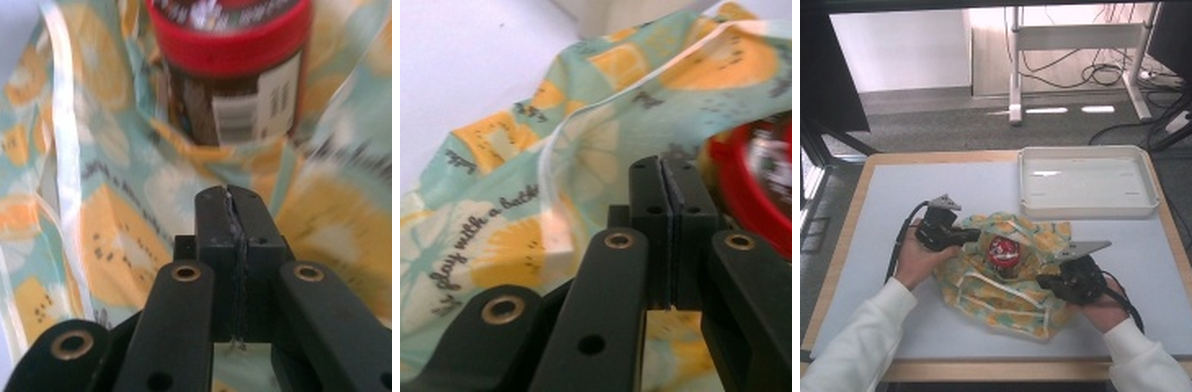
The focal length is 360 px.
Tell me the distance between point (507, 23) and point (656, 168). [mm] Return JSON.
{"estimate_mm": 179}

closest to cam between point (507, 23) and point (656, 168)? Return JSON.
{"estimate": "point (656, 168)"}

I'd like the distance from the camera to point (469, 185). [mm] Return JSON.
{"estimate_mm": 149}

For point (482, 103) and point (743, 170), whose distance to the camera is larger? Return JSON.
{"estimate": "point (482, 103)"}

